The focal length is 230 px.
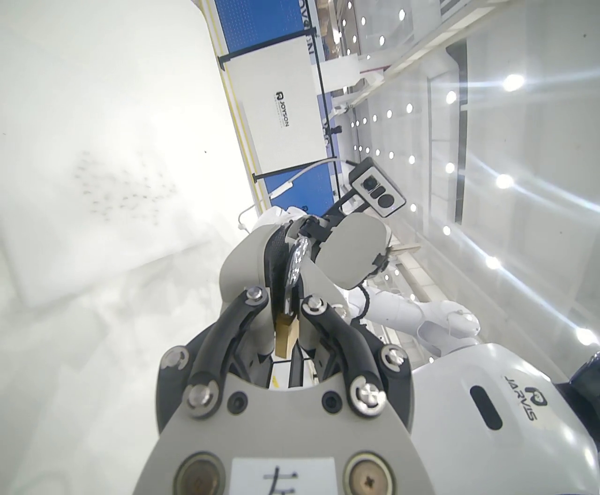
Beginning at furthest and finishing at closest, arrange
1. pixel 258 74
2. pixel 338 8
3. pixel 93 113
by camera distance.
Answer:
1. pixel 338 8
2. pixel 258 74
3. pixel 93 113

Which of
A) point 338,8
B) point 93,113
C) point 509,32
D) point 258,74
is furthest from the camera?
point 338,8

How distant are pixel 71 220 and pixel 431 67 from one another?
7.702 metres

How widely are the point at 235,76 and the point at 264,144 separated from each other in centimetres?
80.9

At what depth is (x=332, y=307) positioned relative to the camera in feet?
0.314

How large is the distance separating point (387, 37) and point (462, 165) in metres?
4.094

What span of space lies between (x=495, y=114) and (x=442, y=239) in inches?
124.47

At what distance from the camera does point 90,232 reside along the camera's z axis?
7.51 inches

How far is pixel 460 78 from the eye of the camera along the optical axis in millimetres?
4762

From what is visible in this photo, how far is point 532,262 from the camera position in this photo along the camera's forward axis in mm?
4277

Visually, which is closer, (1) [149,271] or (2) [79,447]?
(2) [79,447]

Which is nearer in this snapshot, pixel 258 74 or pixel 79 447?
pixel 79 447

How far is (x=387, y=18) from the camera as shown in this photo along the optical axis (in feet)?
17.925

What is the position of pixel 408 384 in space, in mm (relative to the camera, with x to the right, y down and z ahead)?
(38, 44, 70)

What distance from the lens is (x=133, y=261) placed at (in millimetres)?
235

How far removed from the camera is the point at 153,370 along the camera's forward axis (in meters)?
0.242

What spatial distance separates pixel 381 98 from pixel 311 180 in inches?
234.62

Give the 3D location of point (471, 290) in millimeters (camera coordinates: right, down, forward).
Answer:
(4757, 1124, 5696)

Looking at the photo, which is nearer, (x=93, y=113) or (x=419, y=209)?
(x=93, y=113)

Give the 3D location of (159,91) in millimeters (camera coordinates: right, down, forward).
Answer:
(-192, -229, 312)

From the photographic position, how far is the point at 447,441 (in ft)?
1.100

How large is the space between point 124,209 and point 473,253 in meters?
7.067

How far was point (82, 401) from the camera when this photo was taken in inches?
6.45
